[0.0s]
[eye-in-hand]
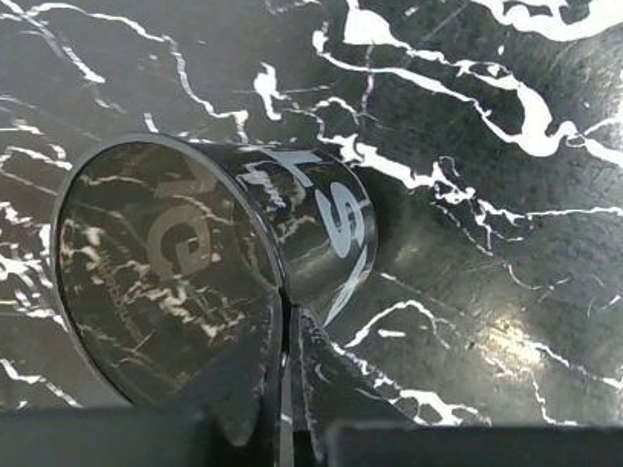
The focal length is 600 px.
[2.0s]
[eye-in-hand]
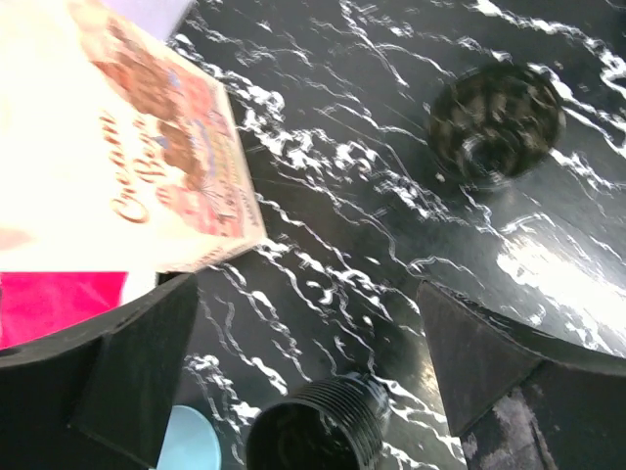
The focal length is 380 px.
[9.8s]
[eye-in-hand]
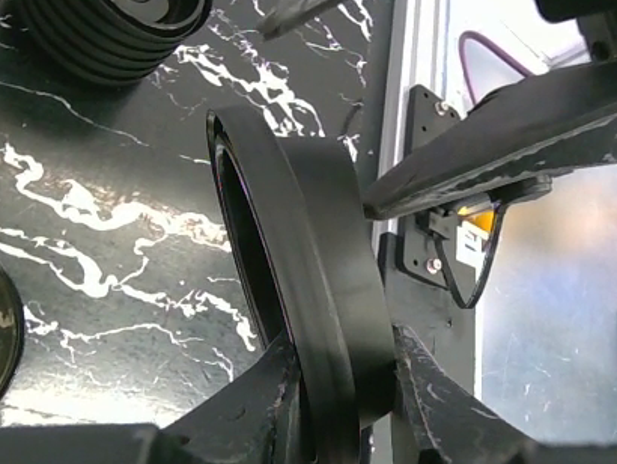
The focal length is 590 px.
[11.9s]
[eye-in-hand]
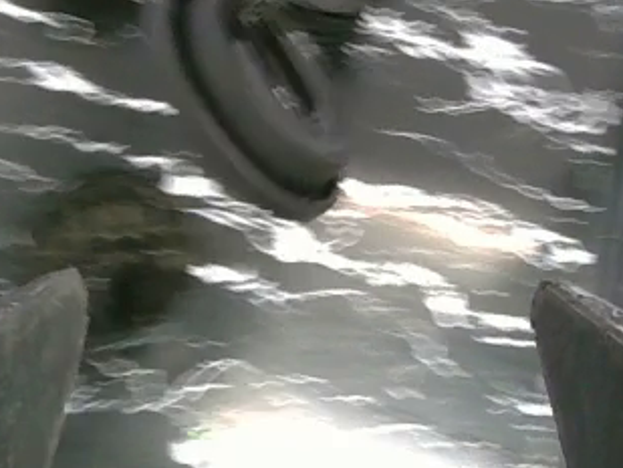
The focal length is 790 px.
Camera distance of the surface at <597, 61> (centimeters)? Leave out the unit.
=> 58.3
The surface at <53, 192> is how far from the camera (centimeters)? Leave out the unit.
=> 47.2
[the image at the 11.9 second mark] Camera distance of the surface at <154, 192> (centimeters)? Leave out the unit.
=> 48.4
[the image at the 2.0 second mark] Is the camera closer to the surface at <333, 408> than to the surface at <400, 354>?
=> Yes.
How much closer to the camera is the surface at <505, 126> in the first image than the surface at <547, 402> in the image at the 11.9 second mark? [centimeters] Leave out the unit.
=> 26.6
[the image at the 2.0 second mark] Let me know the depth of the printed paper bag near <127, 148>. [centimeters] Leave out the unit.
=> 28.0
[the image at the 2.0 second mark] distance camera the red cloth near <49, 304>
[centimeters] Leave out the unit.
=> 47.9
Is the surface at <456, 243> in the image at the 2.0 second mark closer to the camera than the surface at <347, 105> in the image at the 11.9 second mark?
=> Yes.
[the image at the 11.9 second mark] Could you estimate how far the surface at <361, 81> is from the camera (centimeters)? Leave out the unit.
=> 53.8
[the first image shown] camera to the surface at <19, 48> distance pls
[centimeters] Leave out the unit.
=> 30.5
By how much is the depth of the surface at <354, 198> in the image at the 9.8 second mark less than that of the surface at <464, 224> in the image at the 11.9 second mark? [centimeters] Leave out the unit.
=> 40.0
